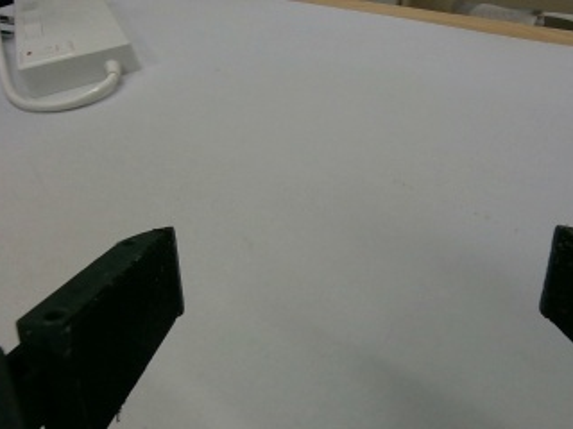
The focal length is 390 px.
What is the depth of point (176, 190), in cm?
22.1
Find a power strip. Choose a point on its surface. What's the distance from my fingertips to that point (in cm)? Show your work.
Where the fingertips would meet: at (356, 236), depth ≈ 11.2 cm
Power strip: at (70, 40), depth ≈ 32.7 cm
Ahead = object depth - fingertip depth = 32.7 - 11.2 = 21.5 cm
Right of the fingertips ≈ -22.4 cm
Down from the fingertips ≈ -15.4 cm
Straight-line distance = √(ahead² + right² + down²) = √(21.5² + (-22.4)² + (-15.4)²) = 34.7 cm
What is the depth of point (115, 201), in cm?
21.7
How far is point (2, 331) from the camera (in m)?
0.162
